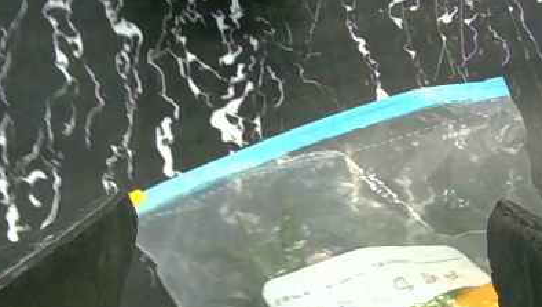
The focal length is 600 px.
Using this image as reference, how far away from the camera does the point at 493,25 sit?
486mm

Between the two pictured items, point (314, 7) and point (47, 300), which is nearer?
point (47, 300)

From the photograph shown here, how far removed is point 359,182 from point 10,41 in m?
0.365

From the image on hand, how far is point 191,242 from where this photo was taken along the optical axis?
1.198 ft

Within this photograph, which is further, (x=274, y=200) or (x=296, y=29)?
(x=296, y=29)

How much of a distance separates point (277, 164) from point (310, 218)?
0.146ft

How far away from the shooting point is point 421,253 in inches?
13.05

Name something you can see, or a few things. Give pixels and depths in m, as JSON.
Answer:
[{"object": "zip-top bag", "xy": [362, 212], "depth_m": 0.355}]

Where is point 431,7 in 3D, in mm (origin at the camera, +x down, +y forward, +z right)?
(-126, 502, 139)

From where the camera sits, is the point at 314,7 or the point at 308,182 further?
the point at 314,7

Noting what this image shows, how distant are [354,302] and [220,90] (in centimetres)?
24.6

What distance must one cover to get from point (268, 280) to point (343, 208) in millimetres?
63

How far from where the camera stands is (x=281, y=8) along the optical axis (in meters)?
0.524

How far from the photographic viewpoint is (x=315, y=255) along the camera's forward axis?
1.082ft

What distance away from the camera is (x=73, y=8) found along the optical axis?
0.559 meters

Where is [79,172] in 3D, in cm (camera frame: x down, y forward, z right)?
(1.5, 48.8, -15.2)

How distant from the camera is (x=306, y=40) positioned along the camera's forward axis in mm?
507

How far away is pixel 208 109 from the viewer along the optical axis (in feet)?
1.618
